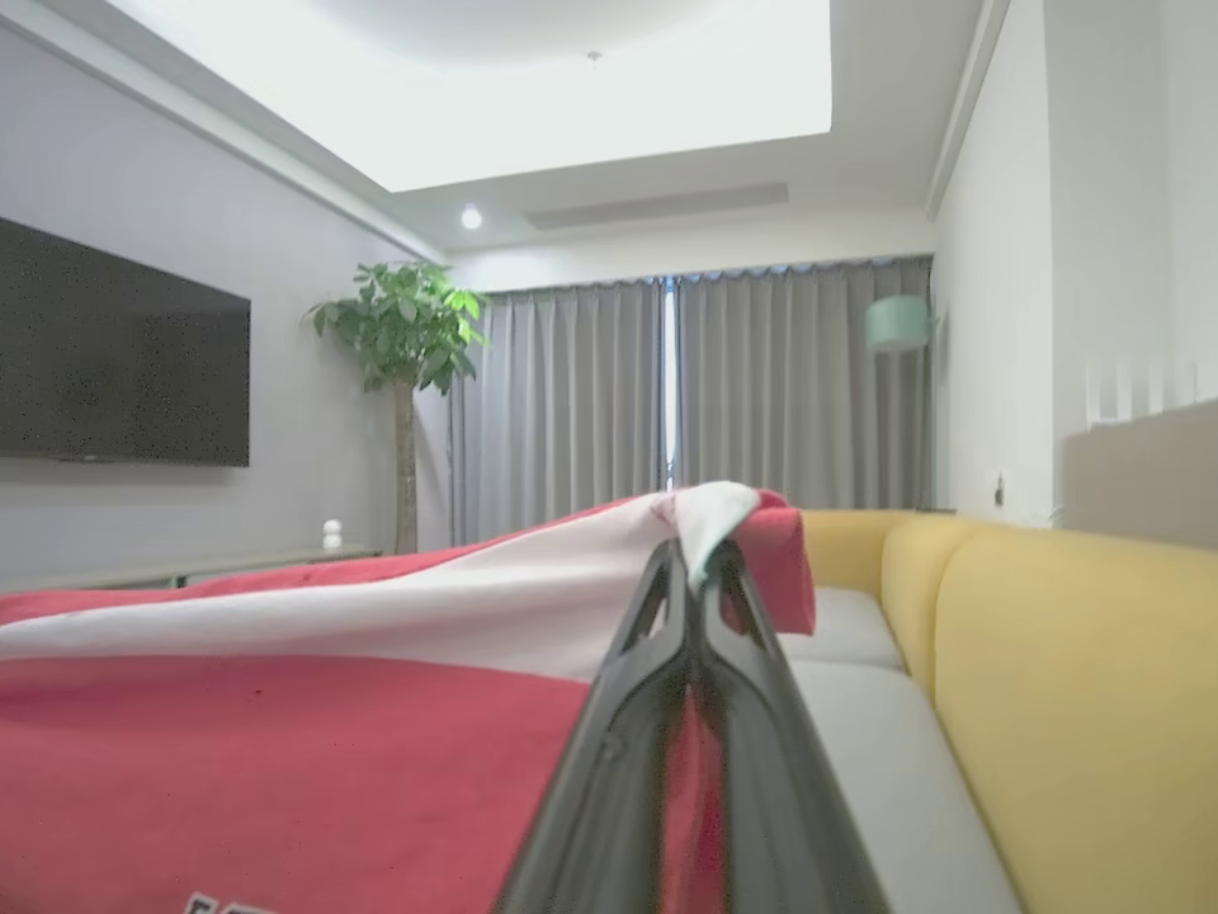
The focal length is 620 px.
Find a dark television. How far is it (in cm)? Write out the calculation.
Position in the image: (60, 353)
Edges: (56, 456), (66, 240)
Span in the image = √((66 - 56)² + (456 - 240)²) = 216 px
Real span ≈ 69.6 cm
Distance = focal length · real span / span in the image = 620 · 69.6 / 216 = 199.8 cm
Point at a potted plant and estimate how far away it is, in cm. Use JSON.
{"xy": [404, 325], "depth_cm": 310.2}
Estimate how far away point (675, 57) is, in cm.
238.8
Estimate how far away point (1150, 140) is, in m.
1.476
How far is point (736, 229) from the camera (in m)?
3.651
